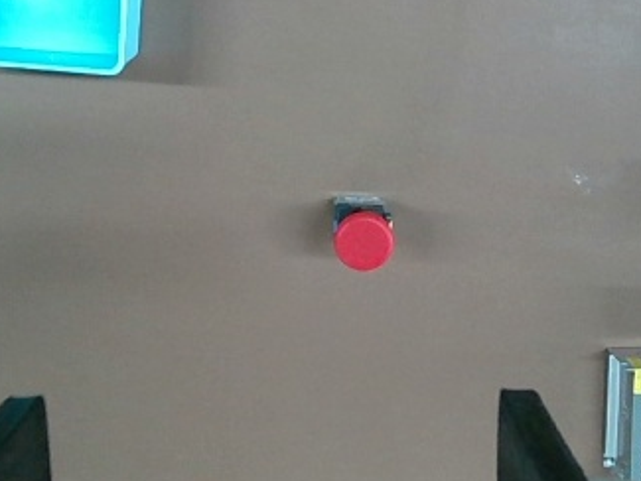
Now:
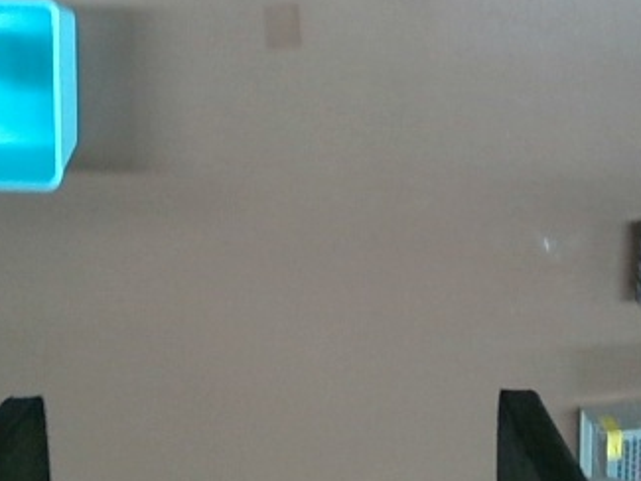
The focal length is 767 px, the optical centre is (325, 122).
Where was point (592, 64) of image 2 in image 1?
[625, 3]
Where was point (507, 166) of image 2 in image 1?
[541, 98]
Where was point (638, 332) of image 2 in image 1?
out of view
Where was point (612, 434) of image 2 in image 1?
[640, 372]
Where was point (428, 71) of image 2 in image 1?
[467, 2]
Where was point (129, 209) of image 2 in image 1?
[181, 118]
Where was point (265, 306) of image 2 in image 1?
[302, 221]
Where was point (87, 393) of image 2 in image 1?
[130, 295]
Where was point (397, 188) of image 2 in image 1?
[433, 113]
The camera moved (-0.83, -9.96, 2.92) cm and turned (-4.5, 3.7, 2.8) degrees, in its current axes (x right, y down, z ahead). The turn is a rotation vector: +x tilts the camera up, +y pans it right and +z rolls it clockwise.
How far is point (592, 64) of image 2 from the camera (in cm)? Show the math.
Match in image 1: (625, 3)
Lens distortion: small
Corrected for the turn = (625, 3) rotated by (4.5, -3.7, -2.8) degrees = (566, -69)
Shift in y = -69 − 64 = -133 px
Pixels from centre = -69 − 122 = -191 px
Depth = (focal length × move down − pixels from centre × move ahead) / shift = (767 × (-9.96) − (-191) × 2.92) / (-133) = (-7639.32 − (-557.72)) / (-133) = -7081.6 / (-133) = 53.2 cm
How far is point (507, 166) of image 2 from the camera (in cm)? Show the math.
Match in image 1: (541, 98)
Lens distortion: small
Corrected for the turn = (541, 98) rotated by (4.5, -3.7, -2.8) degrees = (487, 29)
Shift in y = 29 − 166 = -137 px
Pixels from centre = 29 − 122 = -93 px
Depth = (focal length × move down − pixels from centre × move ahead) / shift = (767 × (-9.96) − (-93) × 2.92) / (-137) = (-7639.32 − (-271.56)) / (-137) = -7367.76 / (-137) = 53.8 cm
